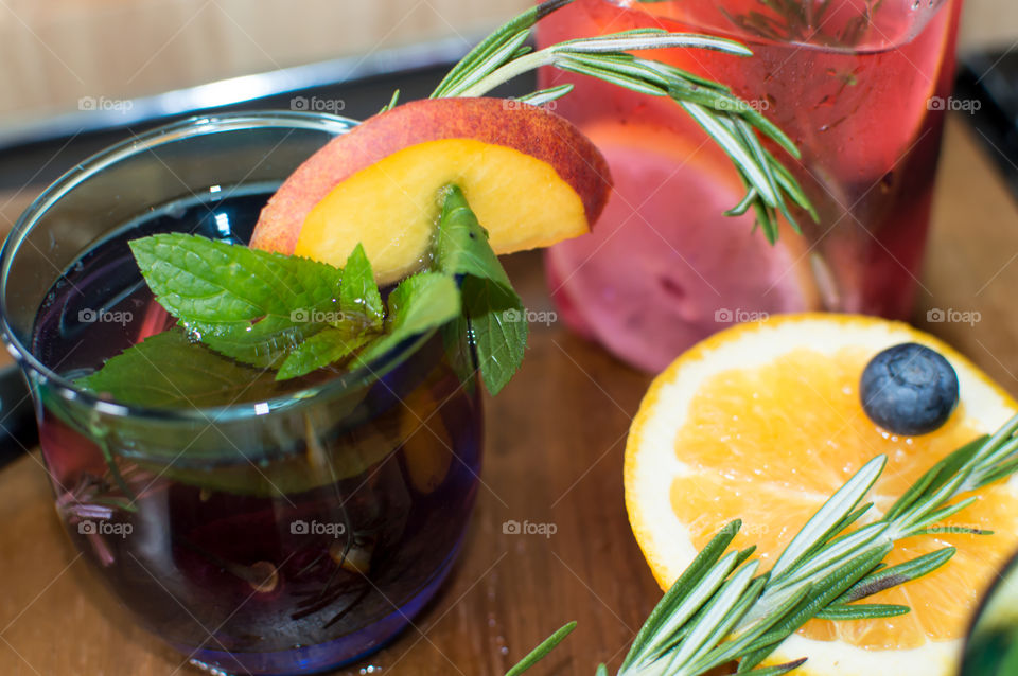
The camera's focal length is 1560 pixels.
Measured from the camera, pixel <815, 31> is 28.9 centimetres away.
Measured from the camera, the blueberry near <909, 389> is 28.0 centimetres away.
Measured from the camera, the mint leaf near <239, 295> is 25.1 centimetres away.
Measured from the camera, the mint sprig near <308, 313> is 25.2 centimetres away.
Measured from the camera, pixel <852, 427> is 29.1 centimetres away.
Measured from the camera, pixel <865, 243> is 31.2 centimetres away.
